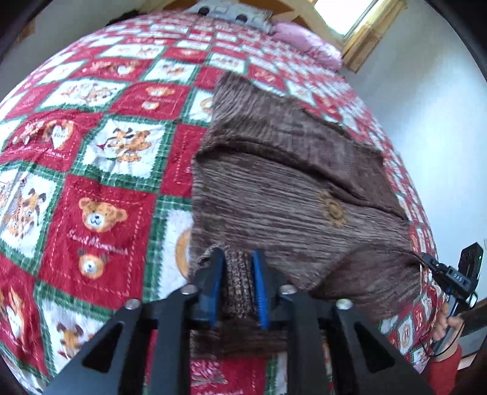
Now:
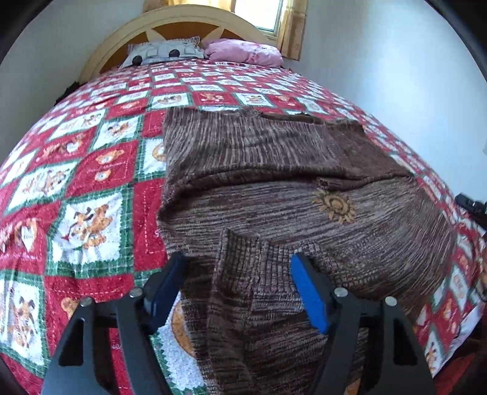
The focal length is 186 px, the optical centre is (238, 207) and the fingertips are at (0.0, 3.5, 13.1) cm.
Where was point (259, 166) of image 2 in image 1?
[286, 151]
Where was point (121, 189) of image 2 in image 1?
[165, 122]
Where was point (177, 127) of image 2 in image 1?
[229, 90]
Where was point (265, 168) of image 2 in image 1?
[290, 155]
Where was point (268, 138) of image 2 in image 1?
[301, 132]
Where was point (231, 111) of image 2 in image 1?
[278, 95]
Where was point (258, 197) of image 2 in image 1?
[276, 174]
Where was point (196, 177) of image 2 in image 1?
[234, 138]
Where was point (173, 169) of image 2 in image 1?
[218, 124]
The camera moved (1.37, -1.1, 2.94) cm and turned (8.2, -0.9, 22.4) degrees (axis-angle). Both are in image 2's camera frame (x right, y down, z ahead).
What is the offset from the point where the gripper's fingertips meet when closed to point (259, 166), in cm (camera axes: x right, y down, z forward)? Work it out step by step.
Same point in image 1: (286, 151)
Lens distortion: small
Corrected for the turn = (286, 151) rotated by (-8.2, 0.9, -22.4) degrees = (268, 164)
Disparity in x = 268 - 259 = 9 px, too small to triangulate
Depth by eye: about 16.3 cm
Right of the camera = (x - centre x) * depth / focal length = (259 - 238) * 16.3 / 186 = 1.8 cm
Down from the camera = (y - centre y) * depth / focal length = (166 - 207) * 16.3 / 186 = -3.6 cm
From the fingertips = (right, down, depth) - fingertips = (1.8, -3.6, 16.3) - (0.0, 3.5, 13.1) = (1.8, -7.1, 3.2) cm
Would the fingertips close on that exact spot? no
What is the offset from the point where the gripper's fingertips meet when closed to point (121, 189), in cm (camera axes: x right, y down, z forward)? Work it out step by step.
Same point in image 1: (165, 122)
Lens distortion: too large to triangulate
Depth by eye: about 14.9 cm
Right of the camera: about -11.0 cm
Down from the camera: about -1.7 cm
From the fingertips = (right, down, depth) - fingertips = (-11.0, -1.7, 14.9) - (0.0, 3.5, 13.1) = (-11.0, -5.2, 1.8) cm
Would the fingertips close on that exact spot? no
